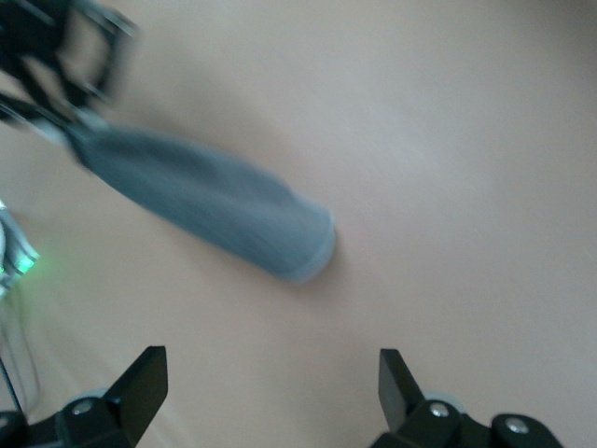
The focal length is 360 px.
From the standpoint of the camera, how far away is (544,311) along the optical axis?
46.1 cm

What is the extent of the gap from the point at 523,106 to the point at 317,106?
28.0 centimetres

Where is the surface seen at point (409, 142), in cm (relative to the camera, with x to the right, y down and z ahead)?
(15.3, -11.7, 50.8)

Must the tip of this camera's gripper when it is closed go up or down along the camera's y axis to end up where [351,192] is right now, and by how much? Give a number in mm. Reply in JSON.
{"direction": "up", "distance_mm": 107}

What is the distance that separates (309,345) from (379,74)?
0.410 metres

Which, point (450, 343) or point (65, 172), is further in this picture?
point (65, 172)

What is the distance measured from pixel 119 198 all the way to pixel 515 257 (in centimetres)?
61.8

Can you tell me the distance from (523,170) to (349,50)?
0.296 meters

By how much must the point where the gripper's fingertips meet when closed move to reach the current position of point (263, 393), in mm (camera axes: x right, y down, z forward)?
(-46, 196, 383)

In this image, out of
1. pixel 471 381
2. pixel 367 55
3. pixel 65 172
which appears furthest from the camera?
pixel 65 172

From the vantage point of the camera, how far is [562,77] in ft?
1.526

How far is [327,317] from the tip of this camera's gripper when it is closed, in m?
0.375

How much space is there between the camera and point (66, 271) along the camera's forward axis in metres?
0.641

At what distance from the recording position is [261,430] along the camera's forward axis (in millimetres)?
546

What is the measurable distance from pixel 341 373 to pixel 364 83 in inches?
16.66

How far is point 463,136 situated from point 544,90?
11.5cm

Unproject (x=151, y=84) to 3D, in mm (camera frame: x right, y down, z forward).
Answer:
(-254, -240, 611)

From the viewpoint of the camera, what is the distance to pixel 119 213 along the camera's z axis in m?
0.617

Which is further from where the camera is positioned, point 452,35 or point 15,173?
point 15,173

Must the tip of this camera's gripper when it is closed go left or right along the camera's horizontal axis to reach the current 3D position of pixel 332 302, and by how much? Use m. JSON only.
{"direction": "right", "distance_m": 0.057}

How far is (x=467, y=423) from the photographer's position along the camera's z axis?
4.05 inches

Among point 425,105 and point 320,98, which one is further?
point 320,98

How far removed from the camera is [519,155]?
1.556 feet

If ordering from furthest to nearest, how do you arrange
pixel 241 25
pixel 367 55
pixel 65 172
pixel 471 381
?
pixel 65 172 > pixel 241 25 > pixel 367 55 > pixel 471 381

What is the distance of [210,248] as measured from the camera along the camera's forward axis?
575mm

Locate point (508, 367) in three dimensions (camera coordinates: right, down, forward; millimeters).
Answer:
(273, 186, 469)

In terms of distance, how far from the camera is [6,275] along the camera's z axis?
66.8cm
